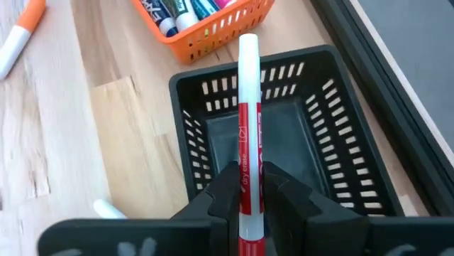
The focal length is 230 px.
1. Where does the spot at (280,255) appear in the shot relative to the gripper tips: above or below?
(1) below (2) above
1
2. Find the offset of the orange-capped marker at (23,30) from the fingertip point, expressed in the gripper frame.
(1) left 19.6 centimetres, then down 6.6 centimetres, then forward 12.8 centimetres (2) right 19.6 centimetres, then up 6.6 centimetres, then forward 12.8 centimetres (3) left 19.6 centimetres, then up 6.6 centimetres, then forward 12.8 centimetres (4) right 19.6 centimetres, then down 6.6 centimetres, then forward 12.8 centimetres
3
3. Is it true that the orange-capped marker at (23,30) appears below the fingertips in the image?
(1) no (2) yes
1
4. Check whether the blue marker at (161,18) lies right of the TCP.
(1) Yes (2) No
2
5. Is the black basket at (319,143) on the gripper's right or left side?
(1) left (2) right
2
